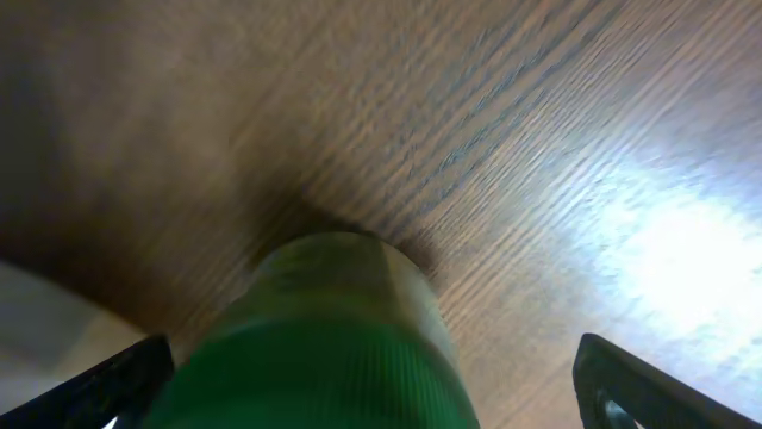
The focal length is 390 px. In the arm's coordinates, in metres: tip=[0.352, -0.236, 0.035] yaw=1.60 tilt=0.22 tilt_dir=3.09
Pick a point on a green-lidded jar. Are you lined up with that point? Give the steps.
Green-lidded jar: pixel (322, 346)
Going straight down, the gripper lands at: (375, 288)
Error right in the picture ≈ -0.009 m
Error up in the picture ≈ 0.020 m (as if seen from straight overhead; perspective puts the point's pixel below the landing spot)
Picture right, in the arm's axes = (cos(yaw), sin(yaw)) = (cos(1.60), sin(1.60)) = (-0.029, 1.000)
Picture up, in the arm's axes = (-sin(yaw), cos(yaw)) = (-1.000, -0.029)
Move = error right · picture right + error up · picture up = -0.009 · (-0.029, 1.000) + 0.020 · (-1.000, -0.029) = (-0.020, -0.010) m
New position = tip + move = (0.352, -0.236) + (-0.020, -0.010) = (0.332, -0.246) m
Length of the move = √((-0.020)² + (-0.010)²) = 0.022 m
Lined up (within 0.02 m)? 0.022 ≥ 0.02, so no
